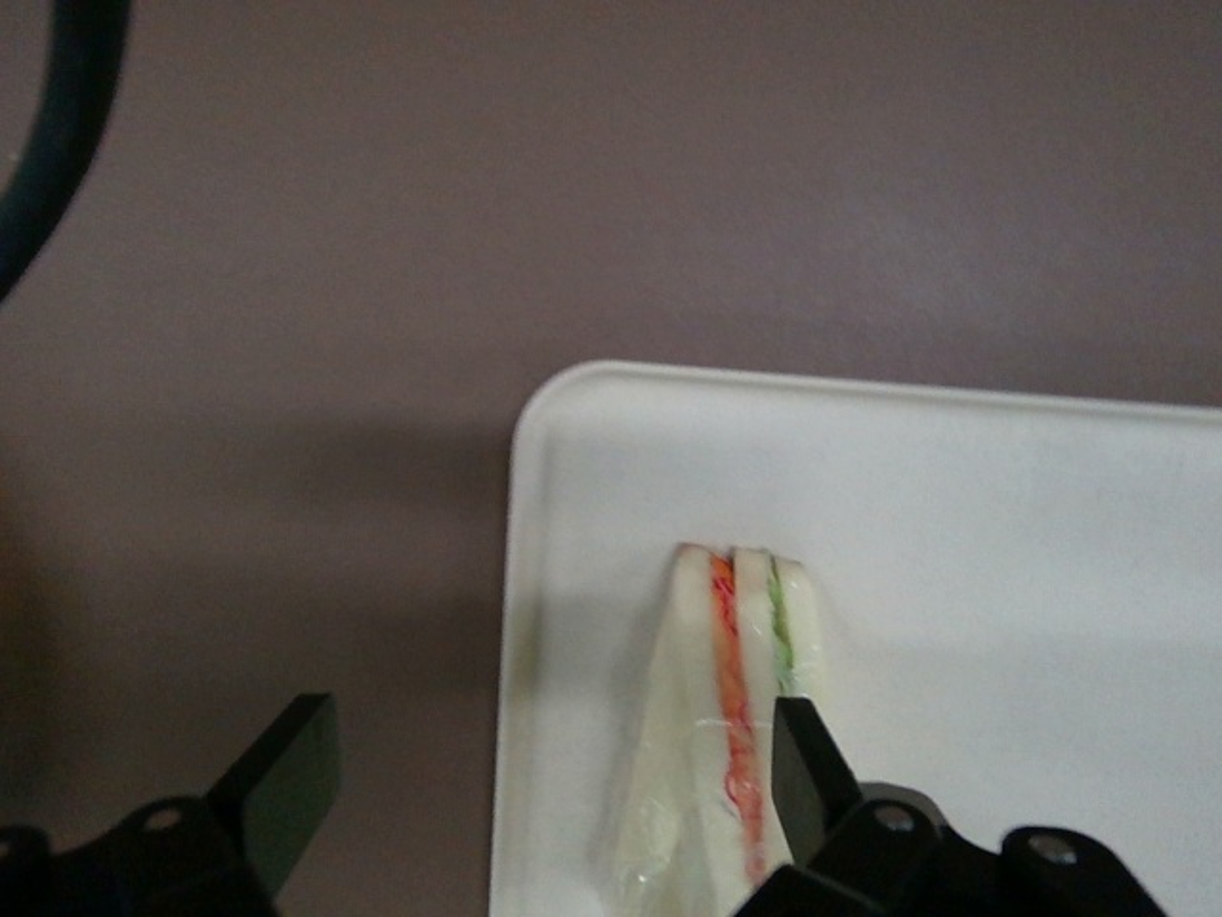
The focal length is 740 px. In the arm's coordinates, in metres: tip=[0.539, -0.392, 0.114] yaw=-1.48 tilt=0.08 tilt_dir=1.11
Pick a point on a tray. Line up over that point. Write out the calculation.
Tray: at (1012, 553)
Going straight down, the gripper lands at: (603, 572)
Error right in the picture ≈ 0.148 m
Error up in the picture ≈ 0.008 m
Picture right, in the arm's axes = (cos(yaw), sin(yaw)) = (cos(-1.48), sin(-1.48)) = (0.091, -0.996)
Picture up, in the arm's axes = (-sin(yaw), cos(yaw)) = (0.996, 0.091)
Move = error right · picture right + error up · picture up = 0.148 · (0.091, -0.996) + 0.008 · (0.996, 0.091) = (0.021, -0.147) m
Target = tip + move = (0.539, -0.392) + (0.021, -0.147) = (0.560, -0.539) m
Length of the move = √(0.021² + (-0.147)²) = 0.148 m
Lined up before moving (within 0.02 m)? 0.148 ≥ 0.02, so no
